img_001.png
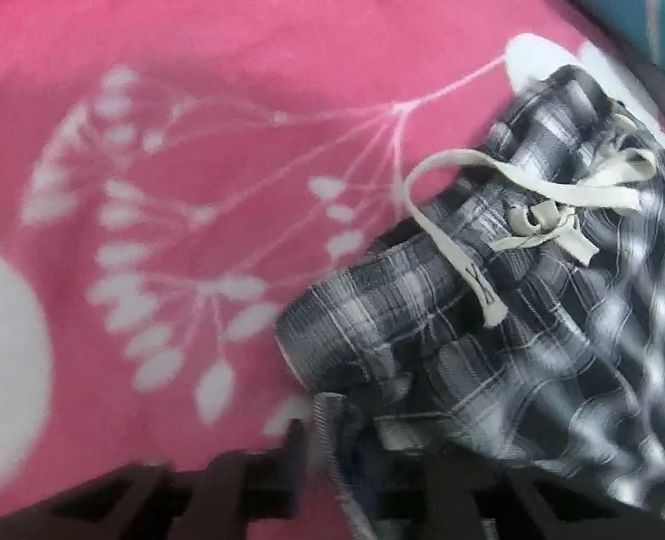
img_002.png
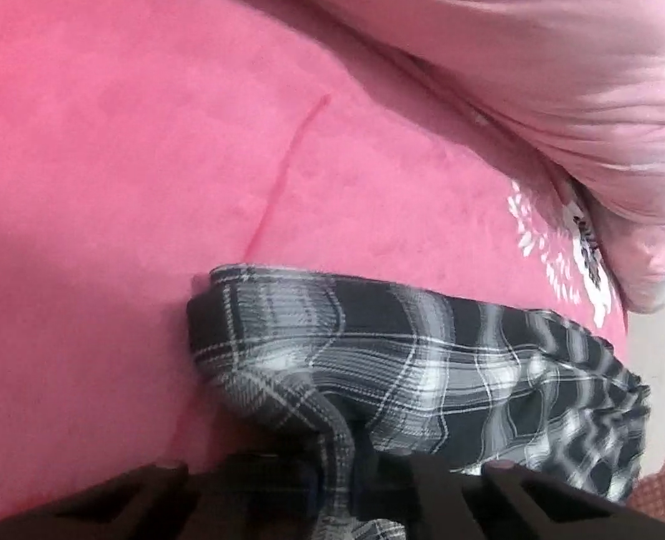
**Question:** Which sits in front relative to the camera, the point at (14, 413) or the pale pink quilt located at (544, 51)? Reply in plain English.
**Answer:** The nearer one is the point at (14, 413).

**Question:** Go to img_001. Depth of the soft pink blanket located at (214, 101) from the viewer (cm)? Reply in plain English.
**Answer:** Maybe 20.5 centimetres.

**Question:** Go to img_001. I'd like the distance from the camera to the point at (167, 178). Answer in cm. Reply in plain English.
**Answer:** 18.7 centimetres or so.

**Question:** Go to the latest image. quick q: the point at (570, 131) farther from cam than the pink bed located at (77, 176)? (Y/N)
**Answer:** Y

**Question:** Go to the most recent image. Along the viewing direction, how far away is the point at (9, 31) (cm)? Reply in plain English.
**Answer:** The depth is 10.3 centimetres.

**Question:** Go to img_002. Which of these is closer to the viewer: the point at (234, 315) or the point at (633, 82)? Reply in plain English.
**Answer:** The point at (234, 315) is closer to the camera.

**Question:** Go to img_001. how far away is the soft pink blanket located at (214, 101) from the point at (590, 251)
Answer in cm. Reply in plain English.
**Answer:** About 21.4 centimetres, straight-line.

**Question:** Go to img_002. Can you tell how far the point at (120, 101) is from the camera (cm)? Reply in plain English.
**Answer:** Looks like 12.7 centimetres.

